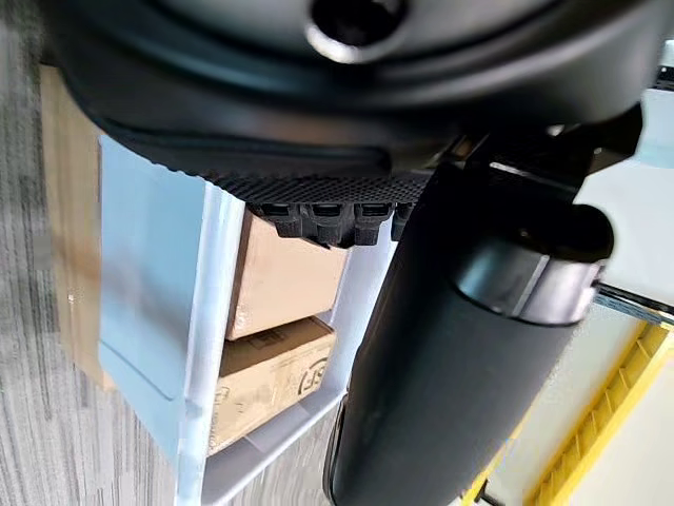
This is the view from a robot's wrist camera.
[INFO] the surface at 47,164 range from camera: 47.3 cm
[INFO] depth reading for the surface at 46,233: 51.4 cm
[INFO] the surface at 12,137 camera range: 44.4 cm
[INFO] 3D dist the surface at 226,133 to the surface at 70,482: 102.3 cm
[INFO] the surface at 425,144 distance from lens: 5.5 cm
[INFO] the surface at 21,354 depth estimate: 54.6 cm
